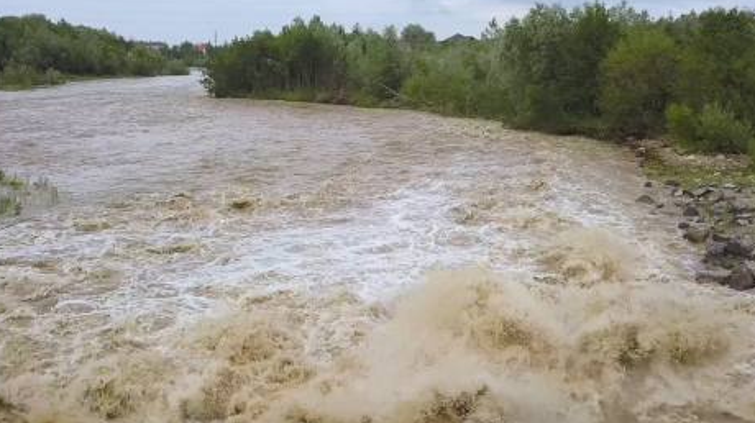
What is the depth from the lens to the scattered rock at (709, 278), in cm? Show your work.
Edges: (694, 277), (728, 279)
Actual size across the view ≈ 35.4 cm
Size in the image = √((728 - 694)² + (279 - 277)²) = 34 px
Focal length ≈ 750 px
Distance from the camera = focal length · actual size / size in the image = 750 · 35.4 / 34 = 780.9 cm
